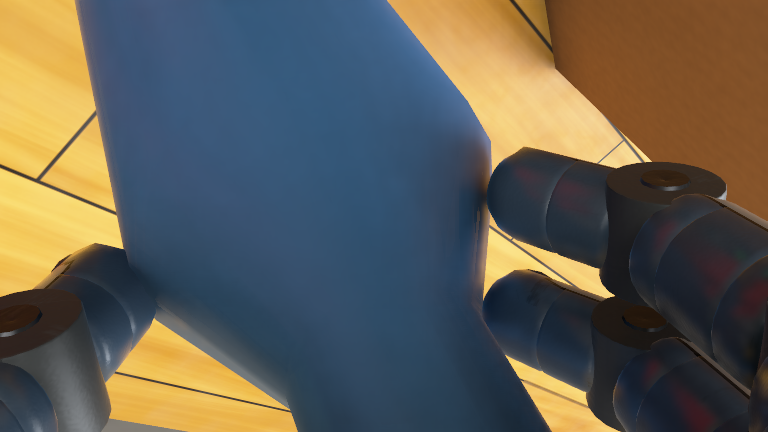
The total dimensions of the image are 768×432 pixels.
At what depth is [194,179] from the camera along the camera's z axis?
0.350ft

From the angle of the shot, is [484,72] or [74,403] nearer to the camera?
[74,403]

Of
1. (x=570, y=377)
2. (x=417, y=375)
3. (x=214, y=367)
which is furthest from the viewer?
(x=214, y=367)

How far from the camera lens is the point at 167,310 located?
0.12 meters

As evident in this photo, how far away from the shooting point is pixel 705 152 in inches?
15.27

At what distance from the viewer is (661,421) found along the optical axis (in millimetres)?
99

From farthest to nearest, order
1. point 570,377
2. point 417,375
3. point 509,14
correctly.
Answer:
point 509,14 → point 570,377 → point 417,375

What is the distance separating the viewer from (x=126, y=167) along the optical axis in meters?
0.12

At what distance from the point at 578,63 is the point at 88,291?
42.5 centimetres

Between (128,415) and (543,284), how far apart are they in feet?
1.79

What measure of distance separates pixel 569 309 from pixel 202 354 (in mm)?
502

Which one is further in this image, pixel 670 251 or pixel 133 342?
pixel 133 342

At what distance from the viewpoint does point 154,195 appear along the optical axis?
0.360ft

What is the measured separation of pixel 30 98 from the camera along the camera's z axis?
1.241 ft

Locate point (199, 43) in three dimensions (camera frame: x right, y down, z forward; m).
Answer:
(-0.030, -0.028, 0.118)

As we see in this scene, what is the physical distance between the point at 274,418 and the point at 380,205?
62.5 cm

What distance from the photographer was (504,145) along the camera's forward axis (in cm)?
56.0

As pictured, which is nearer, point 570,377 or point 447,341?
point 447,341

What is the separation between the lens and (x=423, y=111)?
0.11 m

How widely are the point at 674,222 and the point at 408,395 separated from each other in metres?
0.04

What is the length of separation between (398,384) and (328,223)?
0.03 meters

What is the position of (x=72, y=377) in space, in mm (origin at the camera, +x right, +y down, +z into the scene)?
(-43, 22, 100)

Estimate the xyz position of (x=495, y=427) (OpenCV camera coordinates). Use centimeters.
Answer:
(1.3, 2.5, 8.7)
